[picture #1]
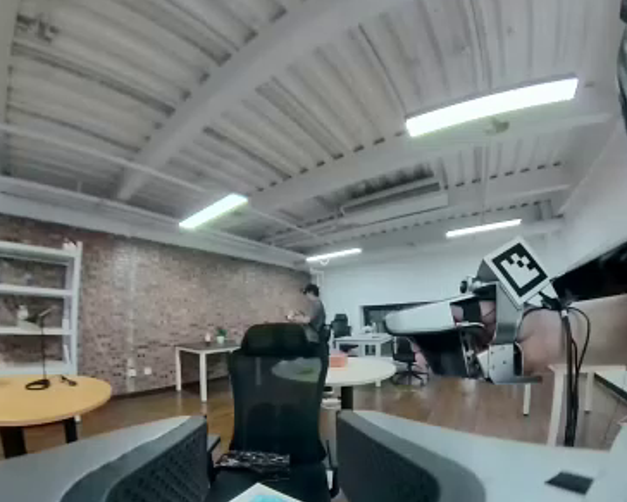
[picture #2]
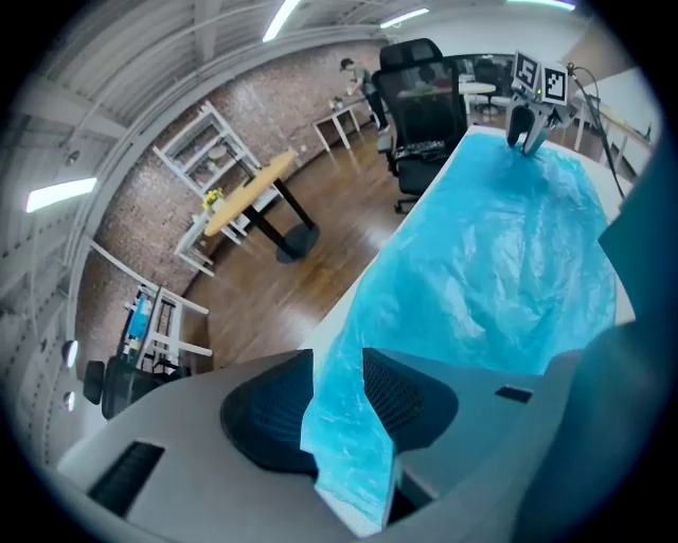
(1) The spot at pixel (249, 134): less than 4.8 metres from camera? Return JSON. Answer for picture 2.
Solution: {"estimate": true}
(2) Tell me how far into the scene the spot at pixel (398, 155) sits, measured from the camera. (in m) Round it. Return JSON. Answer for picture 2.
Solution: {"estimate_m": 0.9}
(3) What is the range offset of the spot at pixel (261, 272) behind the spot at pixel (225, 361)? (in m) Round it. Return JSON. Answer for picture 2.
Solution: {"estimate_m": 0.5}
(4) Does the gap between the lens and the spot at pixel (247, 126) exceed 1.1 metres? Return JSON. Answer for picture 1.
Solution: {"estimate": true}
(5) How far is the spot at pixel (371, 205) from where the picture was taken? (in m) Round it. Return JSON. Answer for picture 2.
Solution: {"estimate_m": 1.5}
